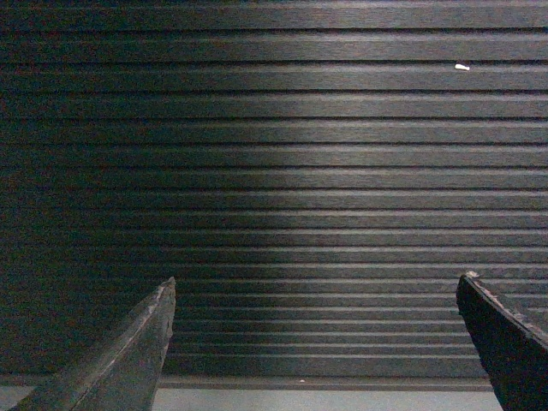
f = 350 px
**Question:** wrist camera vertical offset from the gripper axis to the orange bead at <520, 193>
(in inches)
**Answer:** not visible

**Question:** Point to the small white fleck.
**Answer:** <462, 66>

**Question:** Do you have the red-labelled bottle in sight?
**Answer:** no

